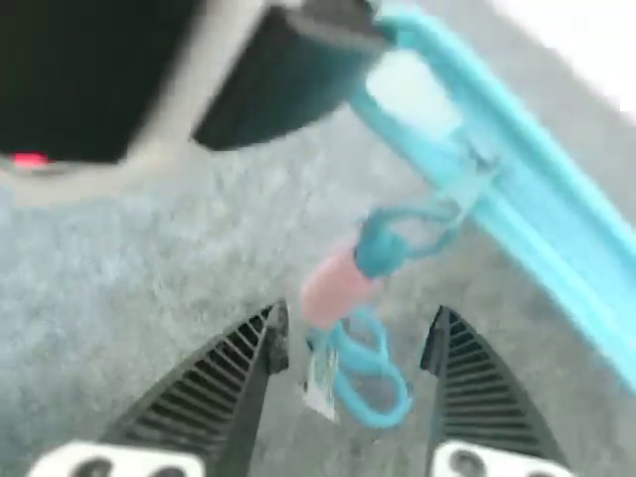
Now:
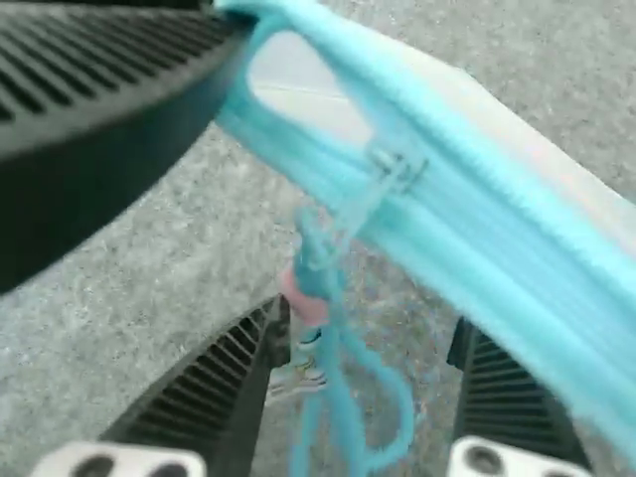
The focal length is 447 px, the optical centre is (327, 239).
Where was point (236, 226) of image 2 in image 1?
[268, 221]
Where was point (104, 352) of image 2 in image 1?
[133, 308]
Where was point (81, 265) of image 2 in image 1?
[122, 226]
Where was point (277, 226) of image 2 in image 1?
[305, 227]
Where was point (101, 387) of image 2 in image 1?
[126, 339]
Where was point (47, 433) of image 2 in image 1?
[66, 372]
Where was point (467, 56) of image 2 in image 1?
hidden
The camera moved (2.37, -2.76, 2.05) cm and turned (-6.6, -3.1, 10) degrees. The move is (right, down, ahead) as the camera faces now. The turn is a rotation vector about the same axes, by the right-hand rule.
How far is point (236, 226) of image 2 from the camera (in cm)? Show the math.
Match in image 1: (268, 221)
Lens distortion: small
With the camera's turn undone = (268, 221) rotated by (6.6, 3.1, -10) degrees = (285, 178)
Parallax in x = 285 − 236 = 49 px
Pixels from centre = 285 − 327 = -42 px
Depth = (focal length × move right − pixels from centre × move ahead) ÷ parallax = (447 × 2.37 − (-42) × 2.05) ÷ 49 = (1059.39 − (-86.1)) ÷ 49 = 1145.49 ÷ 49 = 23.4 cm
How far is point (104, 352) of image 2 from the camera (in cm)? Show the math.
Match in image 1: (133, 308)
Lens distortion: small
With the camera's turn undone = (133, 308) rotated by (6.6, 3.1, -10) degrees = (174, 285)
Parallax in x = 174 − 104 = 70 px
Pixels from centre = 174 − 327 = -153 px
Depth = (focal length × move right − pixels from centre × move ahead) ÷ parallax = (447 × 2.37 − (-153) × 2.05) ÷ 70 = (1059.39 − (-313.65)) ÷ 70 = 1373.04 ÷ 70 = 19.6 cm
